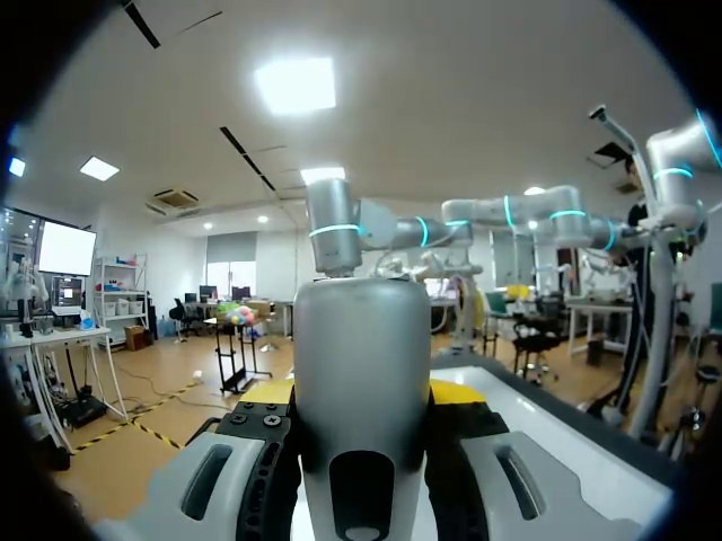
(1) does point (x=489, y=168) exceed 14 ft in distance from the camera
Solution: No
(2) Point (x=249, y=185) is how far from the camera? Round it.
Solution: 10 ft
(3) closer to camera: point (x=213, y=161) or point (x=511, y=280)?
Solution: Point (x=213, y=161)
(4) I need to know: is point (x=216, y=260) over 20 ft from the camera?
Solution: No
